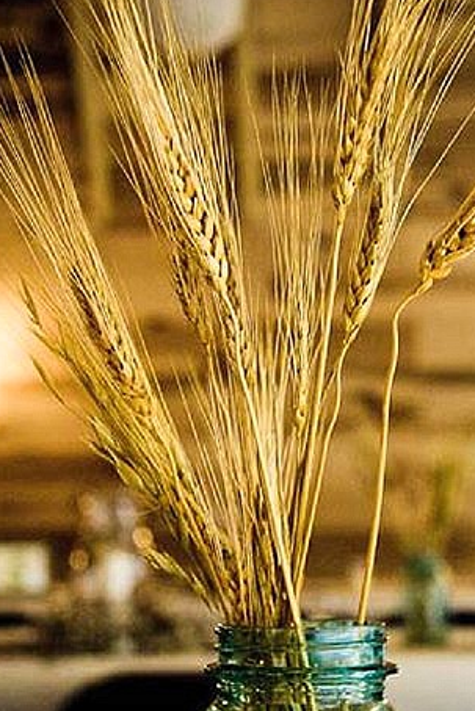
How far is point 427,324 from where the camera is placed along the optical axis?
254 inches

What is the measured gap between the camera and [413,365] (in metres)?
6.47

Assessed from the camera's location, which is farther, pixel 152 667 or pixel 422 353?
pixel 422 353

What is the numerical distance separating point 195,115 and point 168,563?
0.73 feet

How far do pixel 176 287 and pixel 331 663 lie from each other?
0.20 metres

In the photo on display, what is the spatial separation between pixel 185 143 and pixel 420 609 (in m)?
2.51

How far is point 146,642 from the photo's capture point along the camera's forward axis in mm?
3153

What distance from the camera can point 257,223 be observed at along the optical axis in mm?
6448

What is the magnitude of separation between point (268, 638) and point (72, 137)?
5.66 metres

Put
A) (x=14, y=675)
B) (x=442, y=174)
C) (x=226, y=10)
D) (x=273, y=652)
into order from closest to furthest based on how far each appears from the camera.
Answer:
(x=273, y=652) → (x=14, y=675) → (x=226, y=10) → (x=442, y=174)

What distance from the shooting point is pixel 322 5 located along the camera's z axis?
601cm

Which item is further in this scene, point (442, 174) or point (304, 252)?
point (442, 174)

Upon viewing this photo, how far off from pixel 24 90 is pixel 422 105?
4948 mm

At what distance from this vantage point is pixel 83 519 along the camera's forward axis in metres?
3.47

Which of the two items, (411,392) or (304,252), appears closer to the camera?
(304,252)

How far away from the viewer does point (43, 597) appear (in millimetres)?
5272

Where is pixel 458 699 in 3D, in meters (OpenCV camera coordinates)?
(0.38, 0.59, 2.84)

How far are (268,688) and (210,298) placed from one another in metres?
0.19

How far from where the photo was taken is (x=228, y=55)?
19.9 feet

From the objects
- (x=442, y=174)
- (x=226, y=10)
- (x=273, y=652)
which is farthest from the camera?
(x=442, y=174)

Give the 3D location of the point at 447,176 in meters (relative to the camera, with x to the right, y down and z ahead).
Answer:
(0.78, -0.67, 6.28)

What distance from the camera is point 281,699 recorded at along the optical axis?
812 mm

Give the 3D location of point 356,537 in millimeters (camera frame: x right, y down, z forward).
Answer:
(457, 701, 6447)
